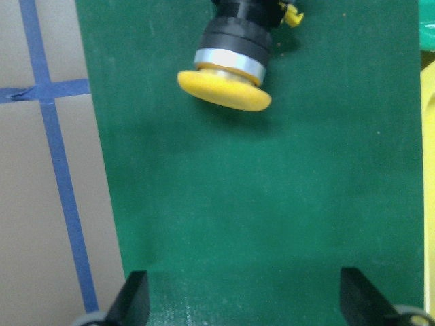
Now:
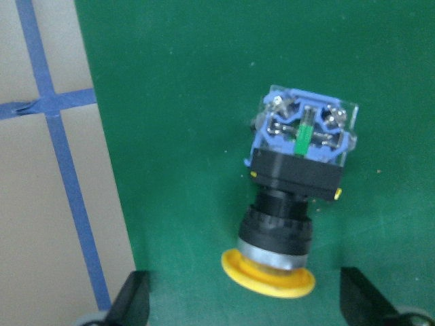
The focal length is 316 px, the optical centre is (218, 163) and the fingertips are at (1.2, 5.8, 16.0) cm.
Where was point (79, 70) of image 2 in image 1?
[75, 61]
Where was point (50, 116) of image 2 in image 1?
[45, 103]
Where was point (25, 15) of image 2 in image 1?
[26, 4]
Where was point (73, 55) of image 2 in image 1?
[70, 45]
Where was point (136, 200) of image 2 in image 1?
[123, 179]
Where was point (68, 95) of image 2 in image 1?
[63, 84]
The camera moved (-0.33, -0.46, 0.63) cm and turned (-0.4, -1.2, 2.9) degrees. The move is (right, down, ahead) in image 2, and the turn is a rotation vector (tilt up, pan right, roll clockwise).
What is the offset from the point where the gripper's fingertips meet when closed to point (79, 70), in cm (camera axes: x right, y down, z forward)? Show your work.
In image 1: (75, 61)
Lens distortion: small
Corrected for the turn = (75, 61) rotated by (0.4, 1.2, -2.9) degrees = (78, 67)
Disparity in y = 67 - 70 = -3 px, too small to triangulate
Depth: about 20.1 cm
Right of the camera = (x - centre x) * depth / focal length = (79 - 218) * 20.1 / 316 = -8.8 cm
Down from the camera = (y - centre y) * depth / focal length = (70 - 163) * 20.1 / 316 = -5.9 cm
Offset = (right, down, depth) - fingertips = (-8.8, -5.9, 20.1) - (1.2, 5.8, 16.0) = (-10.0, -11.7, 4.1) cm
If I closed now, would that point be between the fingertips? no
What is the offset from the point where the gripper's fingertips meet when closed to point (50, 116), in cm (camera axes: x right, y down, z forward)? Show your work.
In image 1: (45, 103)
Lens distortion: small
Corrected for the turn = (45, 103) rotated by (0.4, 1.2, -2.9) degrees = (50, 110)
Disparity in y = 110 - 116 = -6 px, too small to triangulate
Depth: about 20.5 cm
Right of the camera = (x - centre x) * depth / focal length = (50 - 218) * 20.5 / 316 = -10.9 cm
Down from the camera = (y - centre y) * depth / focal length = (116 - 163) * 20.5 / 316 = -3.0 cm
Offset = (right, down, depth) - fingertips = (-10.9, -3.0, 20.5) - (1.2, 5.8, 16.0) = (-12.1, -8.8, 4.5) cm
If I closed now, would that point be between the fingertips? no
